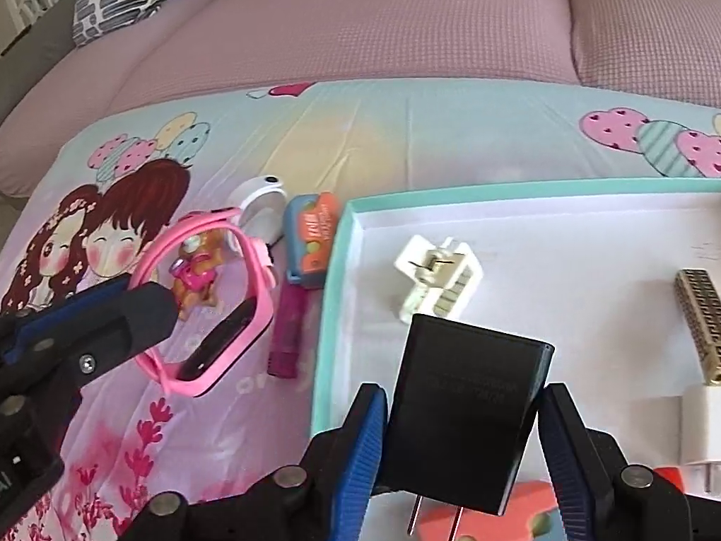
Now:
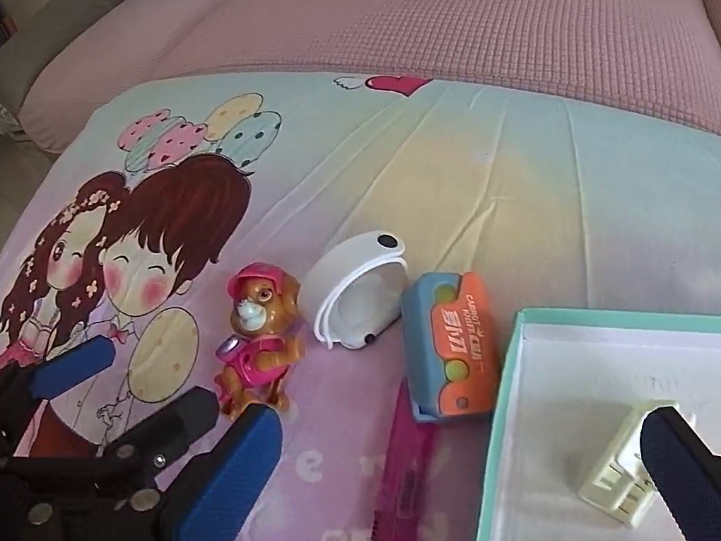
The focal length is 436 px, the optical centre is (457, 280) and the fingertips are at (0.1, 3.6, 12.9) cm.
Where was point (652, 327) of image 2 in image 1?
[444, 202]
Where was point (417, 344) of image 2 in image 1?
[289, 236]
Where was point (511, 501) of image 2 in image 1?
[356, 331]
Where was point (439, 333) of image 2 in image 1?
[302, 227]
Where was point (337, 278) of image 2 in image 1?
[239, 206]
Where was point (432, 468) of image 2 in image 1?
[306, 320]
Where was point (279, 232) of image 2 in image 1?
[209, 199]
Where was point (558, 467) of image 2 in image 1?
[387, 304]
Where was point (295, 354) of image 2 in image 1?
[218, 259]
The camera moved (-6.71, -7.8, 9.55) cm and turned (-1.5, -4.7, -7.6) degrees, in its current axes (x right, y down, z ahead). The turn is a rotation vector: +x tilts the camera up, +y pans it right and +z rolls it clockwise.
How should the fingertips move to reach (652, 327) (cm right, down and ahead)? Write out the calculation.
Same point in image 1: (444, 202)
Lens distortion: too large to triangulate
Depth: about 18.2 cm
Right of the camera: about 8.8 cm
Down from the camera: about 2.1 cm
Offset = (right, down, depth) - fingertips = (8.8, 2.1, 18.2) - (0.1, 3.6, 12.9) = (8.7, -1.5, 5.3) cm
Between the fingers? no
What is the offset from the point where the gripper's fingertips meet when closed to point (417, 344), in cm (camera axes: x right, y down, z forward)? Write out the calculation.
Same point in image 1: (289, 236)
Lens distortion: small
With the camera's turn undone = (289, 236) rotated by (1.5, 4.7, 7.6) degrees = (336, 207)
Shift in y = 207 - 344 = -137 px
Pixels from centre = 207 - 280 = -73 px
Depth = (focal length * move down - pixels from centre * move ahead) / shift = (436 * (-7.8) - (-73) * 9.55) / (-137) = (-3400.8 - (-697.15)) / (-137) = -2703.65 / (-137) = 19.7 cm
Right of the camera = (x - centre x) * depth / focal length = (417 - 457) * 19.7 / 436 = -1.8 cm
Down from the camera = (y - centre y) * depth / focal length = (344 - 280) * 19.7 / 436 = 2.9 cm
Offset = (right, down, depth) - fingertips = (-1.8, 2.9, 19.7) - (0.1, 3.6, 12.9) = (-1.9, -0.7, 6.8) cm
Between the fingers? no
